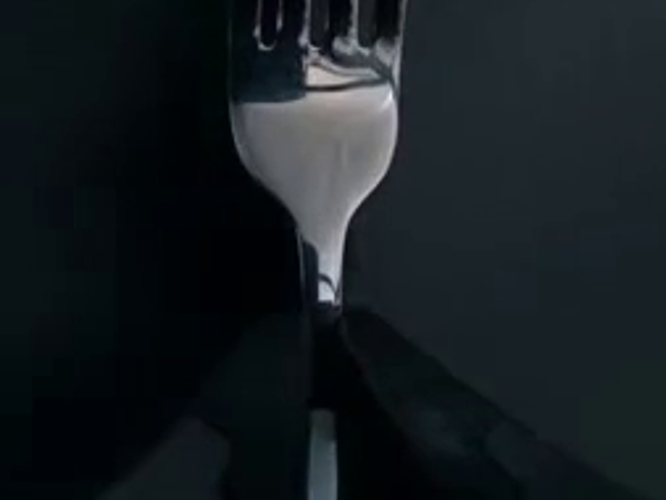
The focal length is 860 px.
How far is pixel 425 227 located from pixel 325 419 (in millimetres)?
81

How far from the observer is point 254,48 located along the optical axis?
0.369 feet

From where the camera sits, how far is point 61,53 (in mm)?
138

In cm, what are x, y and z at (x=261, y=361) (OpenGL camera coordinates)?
(-0.7, -1.1, -8.6)

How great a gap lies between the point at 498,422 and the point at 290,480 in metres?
0.020

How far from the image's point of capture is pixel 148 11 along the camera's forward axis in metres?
0.148

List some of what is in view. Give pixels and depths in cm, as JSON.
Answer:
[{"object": "fork", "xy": [317, 119], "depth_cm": 11.2}]

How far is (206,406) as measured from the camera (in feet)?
0.249

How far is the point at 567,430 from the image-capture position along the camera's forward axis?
7.54 inches

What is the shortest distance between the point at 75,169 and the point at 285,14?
0.048m

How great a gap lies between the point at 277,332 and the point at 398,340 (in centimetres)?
1.3

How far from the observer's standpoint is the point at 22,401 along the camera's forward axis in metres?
0.129

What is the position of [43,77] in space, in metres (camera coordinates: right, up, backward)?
(-0.048, 0.029, -0.136)

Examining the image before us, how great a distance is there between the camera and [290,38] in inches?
4.41

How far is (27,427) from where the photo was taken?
0.129m
